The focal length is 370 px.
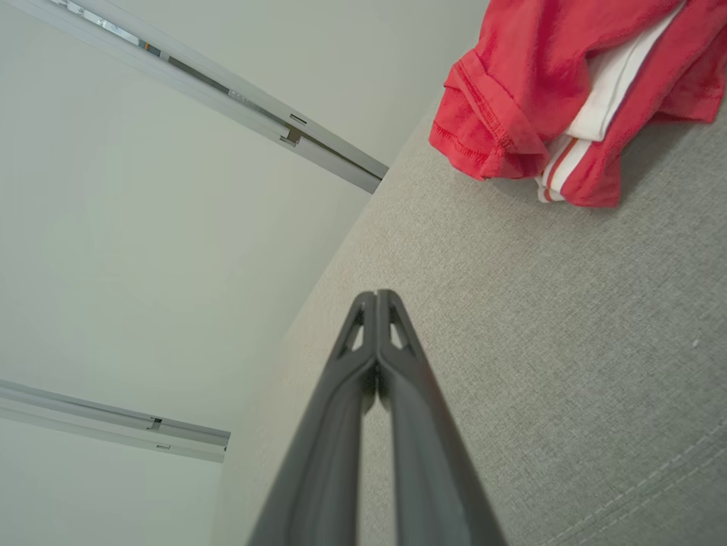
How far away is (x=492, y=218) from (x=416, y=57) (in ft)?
1.904

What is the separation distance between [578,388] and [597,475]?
0.041 meters

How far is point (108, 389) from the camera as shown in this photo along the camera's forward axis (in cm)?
112.1

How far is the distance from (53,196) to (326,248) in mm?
602

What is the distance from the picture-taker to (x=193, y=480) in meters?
1.079

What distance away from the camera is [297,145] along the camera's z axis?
79.9 cm

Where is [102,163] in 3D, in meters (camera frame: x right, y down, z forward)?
(-0.539, -0.226, 0.761)

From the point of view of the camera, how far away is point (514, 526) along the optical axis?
0.673 feet

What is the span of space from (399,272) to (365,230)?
145 millimetres

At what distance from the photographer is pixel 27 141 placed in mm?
715

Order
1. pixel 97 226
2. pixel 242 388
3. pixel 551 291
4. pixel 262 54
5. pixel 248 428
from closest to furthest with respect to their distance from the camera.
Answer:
pixel 551 291 < pixel 248 428 < pixel 262 54 < pixel 97 226 < pixel 242 388

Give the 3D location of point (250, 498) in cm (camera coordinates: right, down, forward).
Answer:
(-15.0, 29.8, 49.3)

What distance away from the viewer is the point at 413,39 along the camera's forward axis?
701 millimetres

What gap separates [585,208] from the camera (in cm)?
21.6

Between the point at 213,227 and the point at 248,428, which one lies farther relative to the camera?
the point at 213,227

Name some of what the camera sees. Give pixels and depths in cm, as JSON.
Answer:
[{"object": "garment", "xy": [561, 84], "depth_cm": 19.4}]

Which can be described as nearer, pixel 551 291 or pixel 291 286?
pixel 551 291

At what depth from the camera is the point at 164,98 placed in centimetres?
71.2
